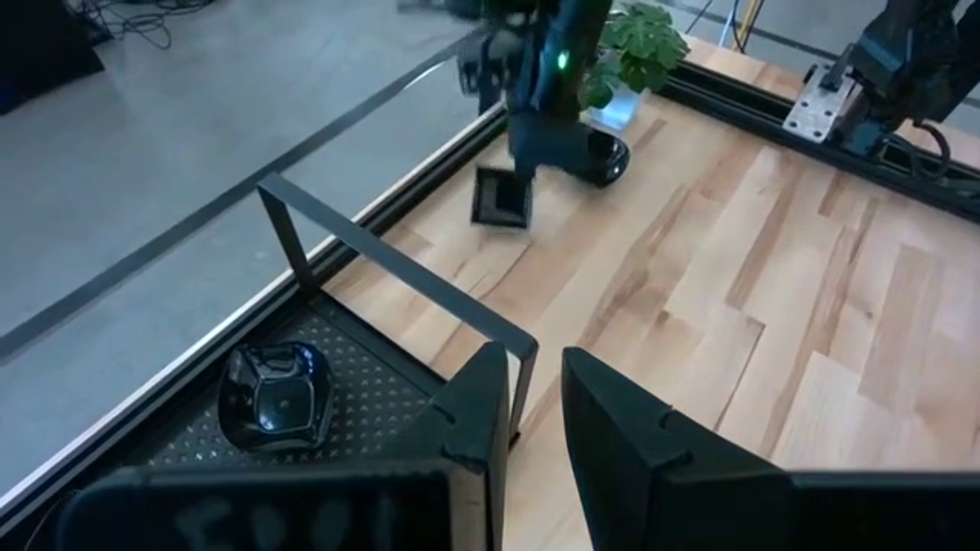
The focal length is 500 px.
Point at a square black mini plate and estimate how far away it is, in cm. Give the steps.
Position in the image: (501, 193)
Edges: (473, 194), (529, 201)
Apparent size = √((529 - 473)² + (201 - 194)²) = 56 px
True size ≈ 6.1 cm
Distance from the camera = focal length · true size / apparent size = 500 · 6.1 / 56 = 54.5 cm
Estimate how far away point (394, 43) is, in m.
2.34
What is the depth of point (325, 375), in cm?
39.0
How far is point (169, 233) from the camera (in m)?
1.61
